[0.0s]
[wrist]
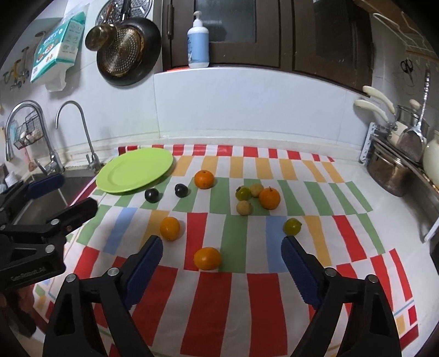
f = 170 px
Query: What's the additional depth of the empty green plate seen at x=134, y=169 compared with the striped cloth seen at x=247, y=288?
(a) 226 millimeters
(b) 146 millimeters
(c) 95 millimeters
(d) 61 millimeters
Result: a
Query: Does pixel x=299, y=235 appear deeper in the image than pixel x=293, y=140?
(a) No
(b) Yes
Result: a
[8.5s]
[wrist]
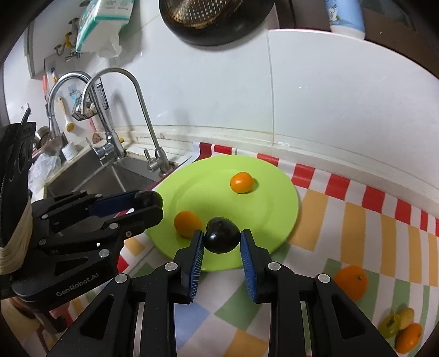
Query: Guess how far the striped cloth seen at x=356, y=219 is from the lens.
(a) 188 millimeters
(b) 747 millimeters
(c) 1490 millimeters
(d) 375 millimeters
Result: a
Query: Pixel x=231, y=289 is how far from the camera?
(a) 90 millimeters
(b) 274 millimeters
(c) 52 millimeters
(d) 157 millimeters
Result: d
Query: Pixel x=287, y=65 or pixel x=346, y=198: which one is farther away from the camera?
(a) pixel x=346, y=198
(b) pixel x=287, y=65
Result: a
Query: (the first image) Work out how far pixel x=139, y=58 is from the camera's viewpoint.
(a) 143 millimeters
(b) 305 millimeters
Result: b
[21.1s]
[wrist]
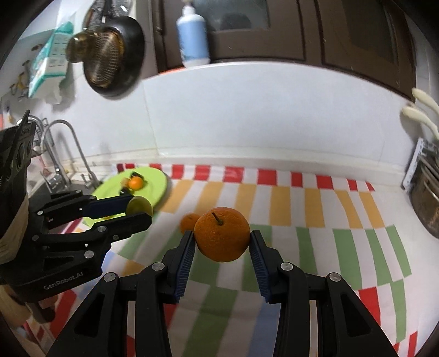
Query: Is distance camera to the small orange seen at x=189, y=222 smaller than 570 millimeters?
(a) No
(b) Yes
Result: b
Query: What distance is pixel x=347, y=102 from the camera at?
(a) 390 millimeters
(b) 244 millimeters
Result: b
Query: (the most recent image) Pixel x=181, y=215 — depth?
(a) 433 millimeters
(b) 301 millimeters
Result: b
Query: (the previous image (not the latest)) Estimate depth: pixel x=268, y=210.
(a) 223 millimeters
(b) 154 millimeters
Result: a
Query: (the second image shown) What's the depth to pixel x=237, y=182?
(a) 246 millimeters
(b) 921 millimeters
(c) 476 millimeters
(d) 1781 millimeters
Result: a
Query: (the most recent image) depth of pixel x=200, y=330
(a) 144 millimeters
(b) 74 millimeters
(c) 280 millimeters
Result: a
